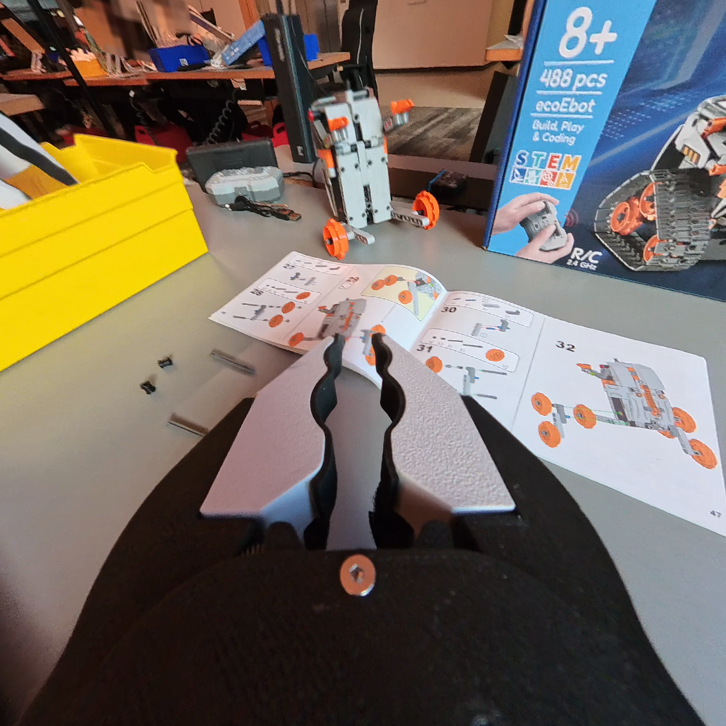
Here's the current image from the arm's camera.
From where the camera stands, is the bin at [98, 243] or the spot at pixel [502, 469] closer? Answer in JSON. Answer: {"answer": "spot at pixel [502, 469]"}
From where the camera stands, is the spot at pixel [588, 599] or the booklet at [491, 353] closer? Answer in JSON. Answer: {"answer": "spot at pixel [588, 599]"}
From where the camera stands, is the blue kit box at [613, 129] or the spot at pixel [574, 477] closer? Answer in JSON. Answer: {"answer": "spot at pixel [574, 477]"}
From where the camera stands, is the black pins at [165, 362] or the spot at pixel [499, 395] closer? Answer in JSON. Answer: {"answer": "spot at pixel [499, 395]"}
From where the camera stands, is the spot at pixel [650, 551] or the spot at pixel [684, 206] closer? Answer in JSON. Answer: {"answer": "spot at pixel [650, 551]"}
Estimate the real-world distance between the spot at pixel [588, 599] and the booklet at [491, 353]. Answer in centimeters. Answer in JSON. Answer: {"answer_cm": 18.7}
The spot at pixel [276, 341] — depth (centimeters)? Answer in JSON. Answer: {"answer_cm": 25.1}
